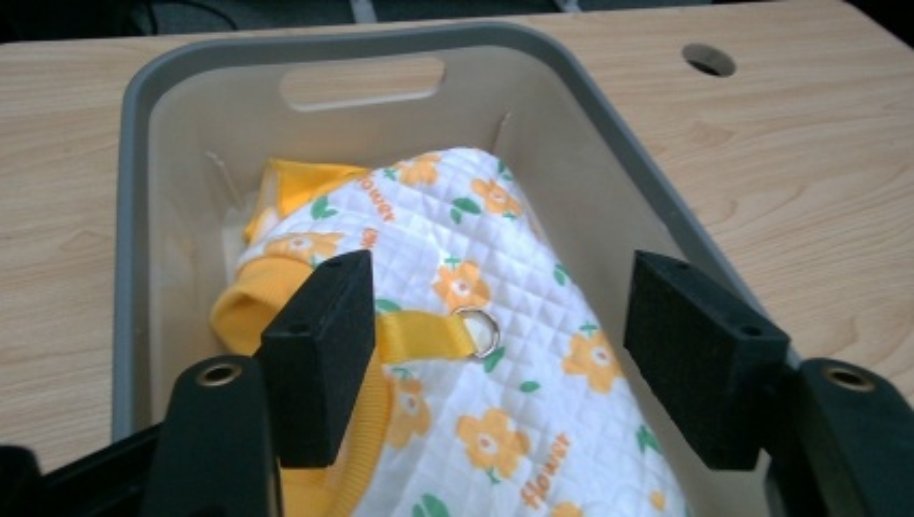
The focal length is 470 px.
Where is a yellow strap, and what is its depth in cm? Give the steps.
Location: (421, 334)
Edge pixels: (423, 313), (426, 358)
Apparent span = sqrt((426 - 423)**2 + (358 - 313)**2) = 45 px
Real span ~ 1.8 cm
Distance from the camera = focal length * real span / apparent span = 470 * 1.8 / 45 = 18.8 cm
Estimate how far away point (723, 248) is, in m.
0.292
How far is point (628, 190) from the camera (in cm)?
20.6
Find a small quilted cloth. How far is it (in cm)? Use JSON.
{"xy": [516, 436], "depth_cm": 18.7}
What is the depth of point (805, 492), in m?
0.062
